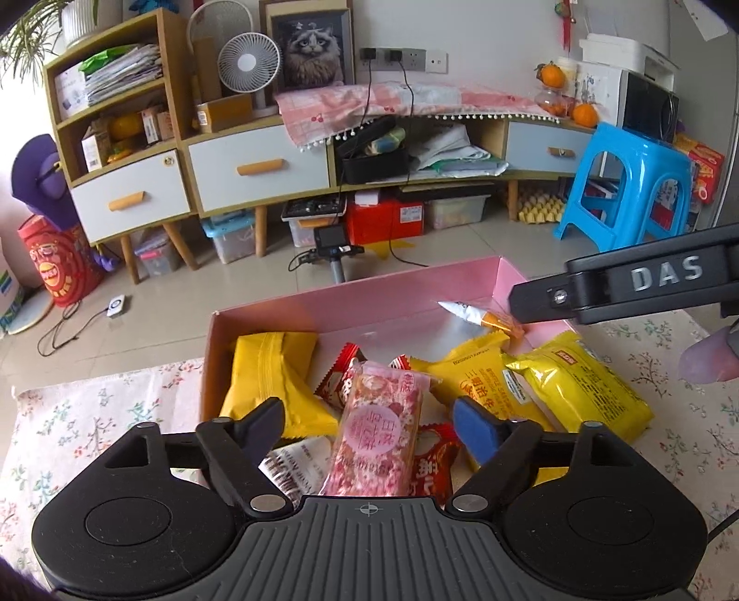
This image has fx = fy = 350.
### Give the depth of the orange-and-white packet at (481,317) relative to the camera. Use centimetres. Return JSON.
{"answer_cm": 24.9}

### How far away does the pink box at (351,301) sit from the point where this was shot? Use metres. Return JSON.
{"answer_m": 0.276}

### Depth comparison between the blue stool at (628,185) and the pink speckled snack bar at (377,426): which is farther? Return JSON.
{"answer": "blue stool"}

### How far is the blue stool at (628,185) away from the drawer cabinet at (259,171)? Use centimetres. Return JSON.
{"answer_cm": 102.2}

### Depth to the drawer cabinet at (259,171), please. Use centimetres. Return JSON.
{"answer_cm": 81.3}

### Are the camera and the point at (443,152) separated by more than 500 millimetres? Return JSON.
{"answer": true}

